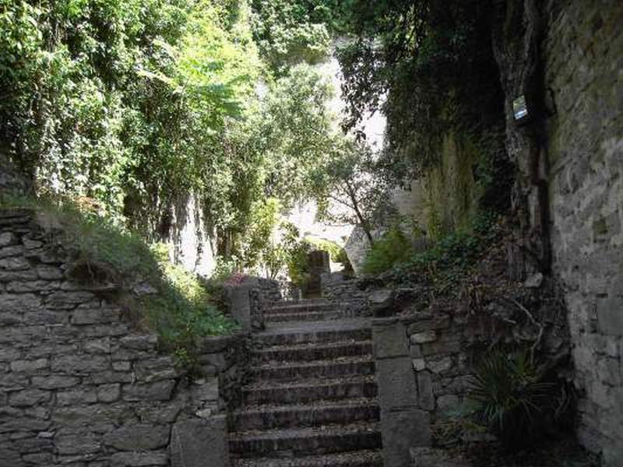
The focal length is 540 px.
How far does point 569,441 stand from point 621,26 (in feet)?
10.3

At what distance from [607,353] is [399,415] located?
1.88 m

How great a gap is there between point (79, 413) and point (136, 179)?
4.90 metres

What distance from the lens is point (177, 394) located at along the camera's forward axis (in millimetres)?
4879

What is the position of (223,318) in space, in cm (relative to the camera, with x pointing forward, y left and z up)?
(650, 106, -102)

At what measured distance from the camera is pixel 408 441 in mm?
4871

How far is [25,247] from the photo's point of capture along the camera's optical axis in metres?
4.82

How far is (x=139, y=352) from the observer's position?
191 inches

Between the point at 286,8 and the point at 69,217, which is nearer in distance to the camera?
the point at 69,217

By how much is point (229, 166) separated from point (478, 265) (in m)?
7.84

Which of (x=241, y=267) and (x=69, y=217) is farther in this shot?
(x=241, y=267)

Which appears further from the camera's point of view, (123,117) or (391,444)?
(123,117)

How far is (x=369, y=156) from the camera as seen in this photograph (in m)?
14.0

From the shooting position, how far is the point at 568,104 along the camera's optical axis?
4258 mm

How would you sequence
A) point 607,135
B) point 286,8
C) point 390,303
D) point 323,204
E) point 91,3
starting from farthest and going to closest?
point 286,8, point 323,204, point 91,3, point 390,303, point 607,135

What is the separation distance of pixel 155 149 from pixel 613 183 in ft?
23.7

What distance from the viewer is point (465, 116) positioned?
24.1 ft

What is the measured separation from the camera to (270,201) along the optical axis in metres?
14.7

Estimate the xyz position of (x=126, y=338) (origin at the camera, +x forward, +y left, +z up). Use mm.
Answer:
(4836, 1649, -934)

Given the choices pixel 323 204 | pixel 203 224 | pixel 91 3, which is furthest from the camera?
pixel 323 204

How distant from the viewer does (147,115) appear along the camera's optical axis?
9055 mm

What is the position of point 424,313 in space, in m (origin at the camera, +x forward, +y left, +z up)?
(5.05, -1.05, -0.74)

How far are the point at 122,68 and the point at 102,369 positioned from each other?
5.11 meters
